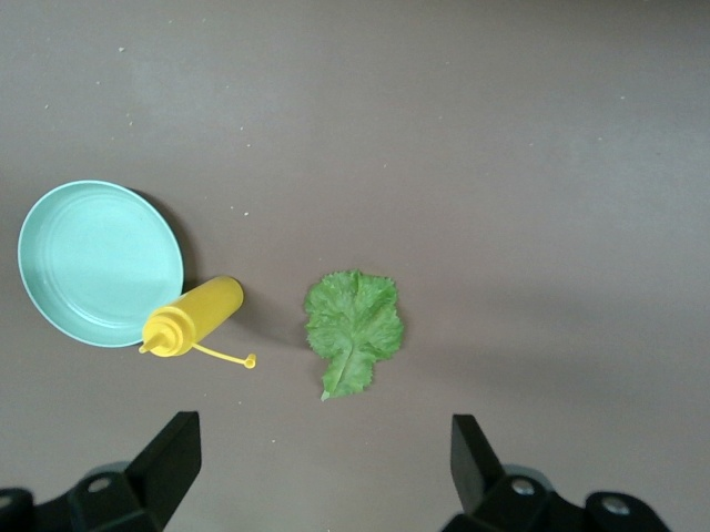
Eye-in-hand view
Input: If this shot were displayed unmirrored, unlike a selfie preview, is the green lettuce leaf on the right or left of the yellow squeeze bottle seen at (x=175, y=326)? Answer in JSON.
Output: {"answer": "right"}
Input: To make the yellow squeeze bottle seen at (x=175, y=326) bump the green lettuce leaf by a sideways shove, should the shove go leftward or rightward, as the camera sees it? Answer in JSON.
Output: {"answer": "rightward"}
